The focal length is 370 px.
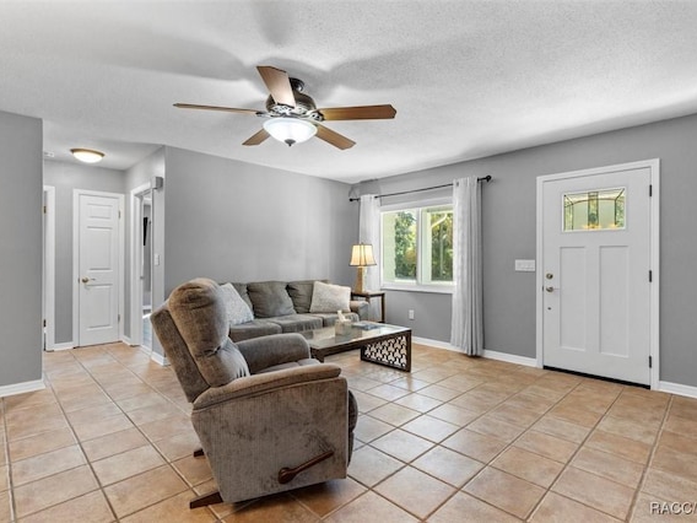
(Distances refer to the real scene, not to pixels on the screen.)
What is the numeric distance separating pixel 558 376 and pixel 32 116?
221 inches

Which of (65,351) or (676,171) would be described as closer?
(676,171)

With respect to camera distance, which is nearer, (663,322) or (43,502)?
(43,502)

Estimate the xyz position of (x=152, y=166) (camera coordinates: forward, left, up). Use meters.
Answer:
(4.52, 2.39, 1.16)

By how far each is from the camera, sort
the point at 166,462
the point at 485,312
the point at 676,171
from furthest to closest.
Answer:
the point at 485,312, the point at 676,171, the point at 166,462

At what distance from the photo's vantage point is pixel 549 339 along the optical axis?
4.03 metres

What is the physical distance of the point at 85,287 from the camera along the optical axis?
5039mm

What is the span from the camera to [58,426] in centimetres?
264

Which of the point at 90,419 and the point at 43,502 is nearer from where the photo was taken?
the point at 43,502

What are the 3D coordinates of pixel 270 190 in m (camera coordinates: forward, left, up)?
(5.11, 1.07, 0.97)

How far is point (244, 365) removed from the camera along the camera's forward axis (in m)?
2.09

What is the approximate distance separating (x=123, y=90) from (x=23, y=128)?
134 cm

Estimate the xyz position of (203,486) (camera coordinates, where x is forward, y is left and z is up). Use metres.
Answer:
(1.94, 0.76, -1.18)

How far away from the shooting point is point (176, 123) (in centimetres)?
347

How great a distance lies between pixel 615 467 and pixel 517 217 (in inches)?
109

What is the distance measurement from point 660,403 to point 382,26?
11.8 ft

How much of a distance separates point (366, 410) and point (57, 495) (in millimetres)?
1915

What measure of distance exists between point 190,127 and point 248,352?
2.35 m

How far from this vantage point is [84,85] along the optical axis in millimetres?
2752

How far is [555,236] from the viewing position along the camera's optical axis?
13.1 feet

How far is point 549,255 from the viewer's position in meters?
4.04

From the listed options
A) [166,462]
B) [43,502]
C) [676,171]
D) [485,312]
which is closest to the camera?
[43,502]

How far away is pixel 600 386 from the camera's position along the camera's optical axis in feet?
11.5
